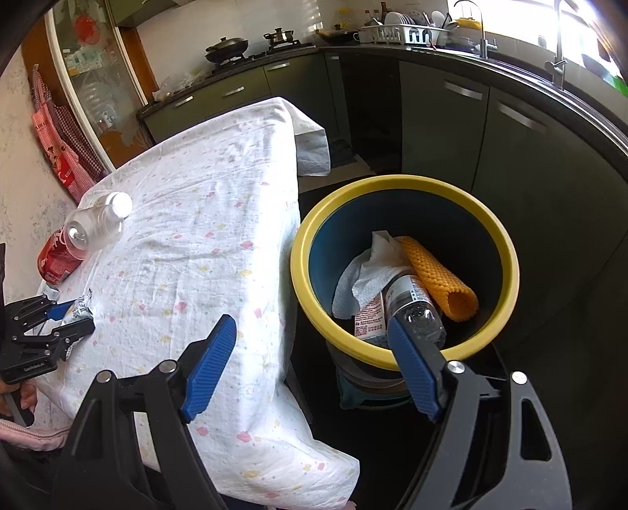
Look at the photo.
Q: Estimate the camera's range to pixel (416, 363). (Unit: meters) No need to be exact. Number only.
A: 0.08
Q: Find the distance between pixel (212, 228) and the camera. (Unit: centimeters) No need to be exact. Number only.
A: 22
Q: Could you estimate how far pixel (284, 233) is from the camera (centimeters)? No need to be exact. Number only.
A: 24
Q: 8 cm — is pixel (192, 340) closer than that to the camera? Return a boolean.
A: false
